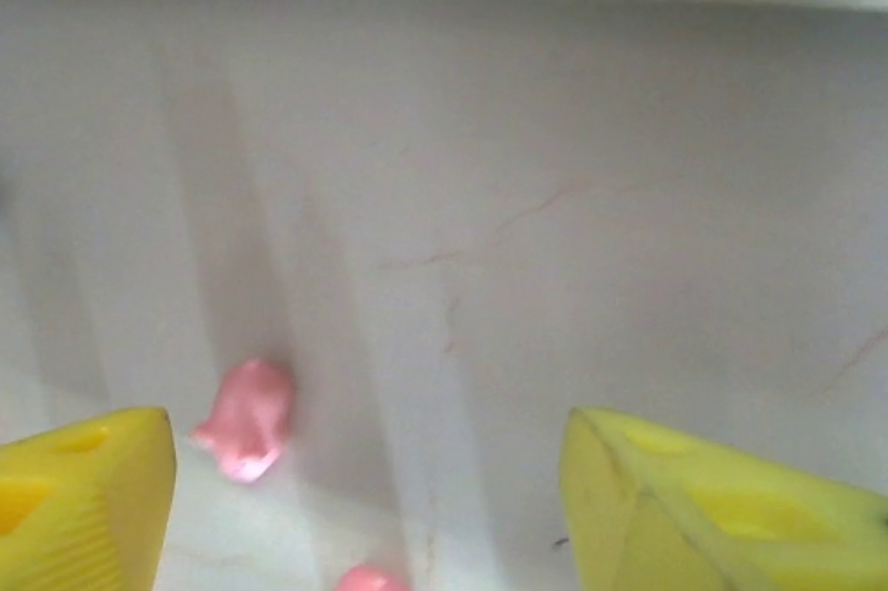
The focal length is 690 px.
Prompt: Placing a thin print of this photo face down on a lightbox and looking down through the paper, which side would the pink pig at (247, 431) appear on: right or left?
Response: right

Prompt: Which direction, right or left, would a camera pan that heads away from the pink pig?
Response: right

